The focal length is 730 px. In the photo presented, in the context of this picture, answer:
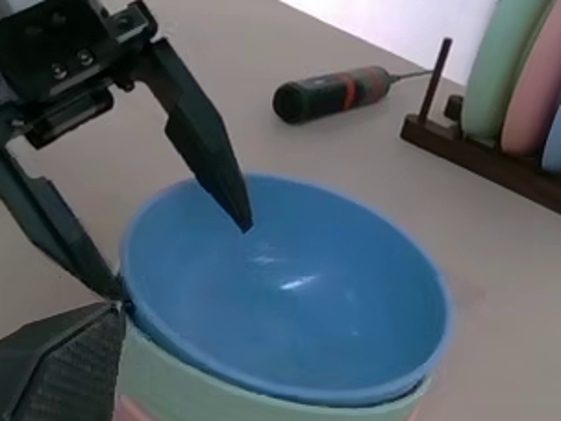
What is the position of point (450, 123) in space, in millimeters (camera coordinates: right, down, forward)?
(164, -83, 701)

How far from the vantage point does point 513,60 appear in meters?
0.575

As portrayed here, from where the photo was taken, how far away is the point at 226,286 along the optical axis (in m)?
0.343

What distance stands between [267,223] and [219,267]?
33 millimetres

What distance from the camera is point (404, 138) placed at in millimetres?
669

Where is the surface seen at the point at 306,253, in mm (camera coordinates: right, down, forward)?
(13, 21, 359)

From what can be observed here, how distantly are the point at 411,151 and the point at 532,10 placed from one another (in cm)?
15.6

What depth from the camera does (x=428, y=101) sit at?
2.154 feet

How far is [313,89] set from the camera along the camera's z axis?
0.640 meters

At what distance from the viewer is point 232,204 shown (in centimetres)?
31.9

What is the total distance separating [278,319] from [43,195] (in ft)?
0.421

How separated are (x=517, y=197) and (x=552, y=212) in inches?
1.23

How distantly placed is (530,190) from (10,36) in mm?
471

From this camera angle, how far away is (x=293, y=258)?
35.9cm

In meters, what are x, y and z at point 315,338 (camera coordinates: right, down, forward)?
(0.017, 0.060, 0.341)

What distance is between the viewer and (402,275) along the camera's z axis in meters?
0.336

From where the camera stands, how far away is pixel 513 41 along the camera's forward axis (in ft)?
1.858
